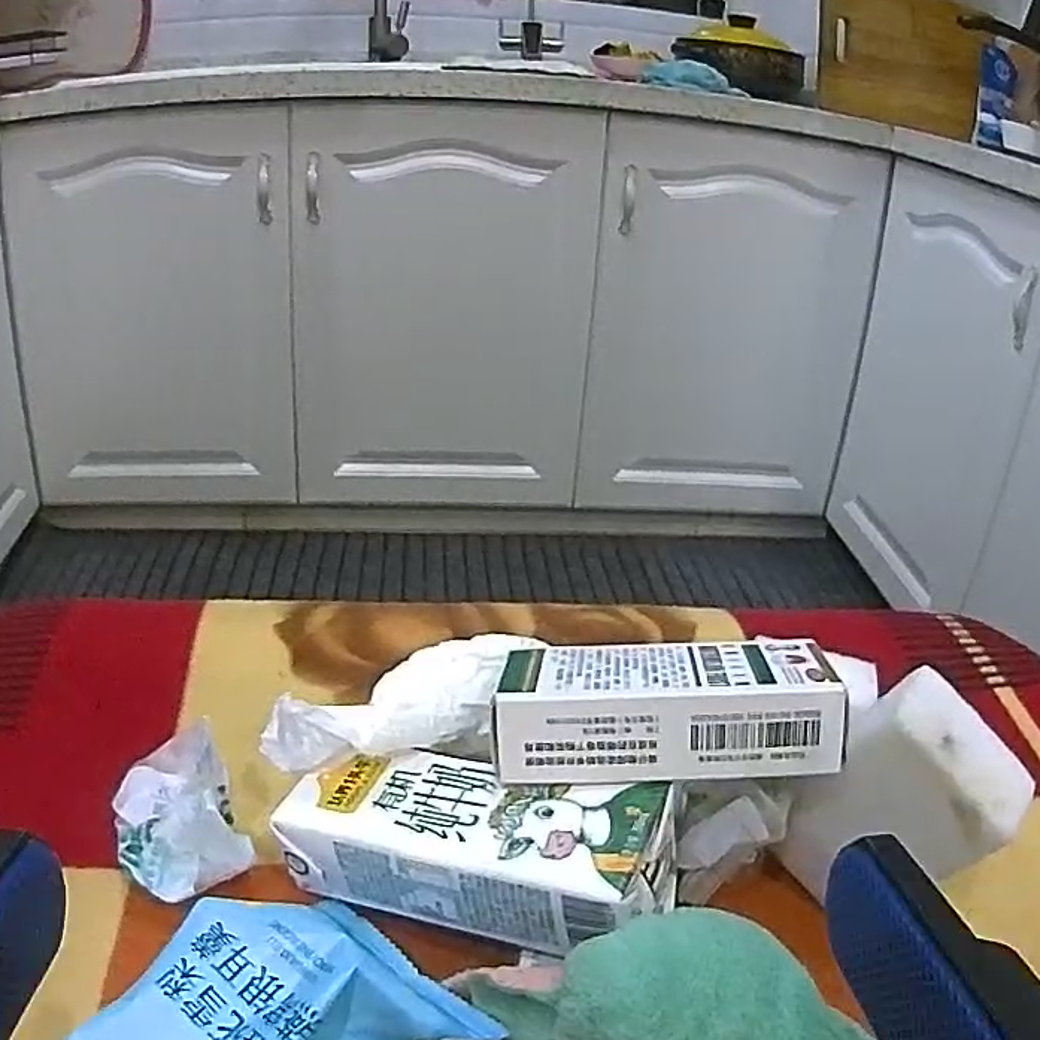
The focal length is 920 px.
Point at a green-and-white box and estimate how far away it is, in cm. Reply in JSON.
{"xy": [669, 710], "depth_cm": 25.2}
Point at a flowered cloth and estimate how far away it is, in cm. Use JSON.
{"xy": [12, 710], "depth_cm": 36.9}
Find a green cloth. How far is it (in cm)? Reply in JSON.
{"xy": [728, 1039], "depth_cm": 18.9}
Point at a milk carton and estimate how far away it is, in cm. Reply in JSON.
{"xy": [482, 837], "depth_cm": 25.5}
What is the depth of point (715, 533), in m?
1.570
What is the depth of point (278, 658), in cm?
40.8
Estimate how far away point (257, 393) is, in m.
1.402
